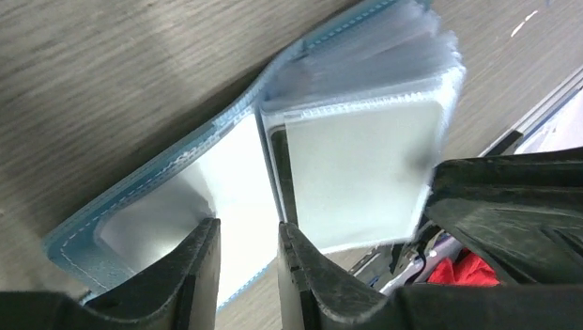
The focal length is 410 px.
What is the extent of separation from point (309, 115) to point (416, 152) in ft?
0.14

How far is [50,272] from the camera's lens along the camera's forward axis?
0.11 m

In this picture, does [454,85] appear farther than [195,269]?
Yes

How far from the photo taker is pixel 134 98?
10.4 cm

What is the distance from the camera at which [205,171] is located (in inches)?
5.22

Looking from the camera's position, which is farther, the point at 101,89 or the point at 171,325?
the point at 101,89

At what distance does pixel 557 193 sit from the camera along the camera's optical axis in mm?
137

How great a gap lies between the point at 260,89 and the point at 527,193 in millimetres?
94

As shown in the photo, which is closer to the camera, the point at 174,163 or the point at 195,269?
the point at 195,269

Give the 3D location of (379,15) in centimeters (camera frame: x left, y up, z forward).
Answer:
(-3.1, 5.2, 14.7)

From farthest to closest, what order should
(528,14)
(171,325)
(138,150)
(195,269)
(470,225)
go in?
(528,14) > (470,225) > (138,150) > (195,269) > (171,325)

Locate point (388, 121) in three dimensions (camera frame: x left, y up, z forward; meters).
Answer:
(-0.030, 0.014, 0.132)

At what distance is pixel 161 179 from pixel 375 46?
0.08 m

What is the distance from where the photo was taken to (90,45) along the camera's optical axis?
0.09 m

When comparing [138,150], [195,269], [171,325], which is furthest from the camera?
[138,150]

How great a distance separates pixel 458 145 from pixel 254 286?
0.21 meters

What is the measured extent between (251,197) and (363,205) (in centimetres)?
4.5

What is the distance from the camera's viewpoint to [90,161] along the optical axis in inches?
4.10

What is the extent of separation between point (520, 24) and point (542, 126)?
1.007 ft

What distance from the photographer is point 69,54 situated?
86 millimetres

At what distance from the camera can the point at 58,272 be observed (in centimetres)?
11.7

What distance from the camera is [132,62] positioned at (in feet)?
0.32

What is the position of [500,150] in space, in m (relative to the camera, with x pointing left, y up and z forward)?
(-0.213, 0.014, 0.436)
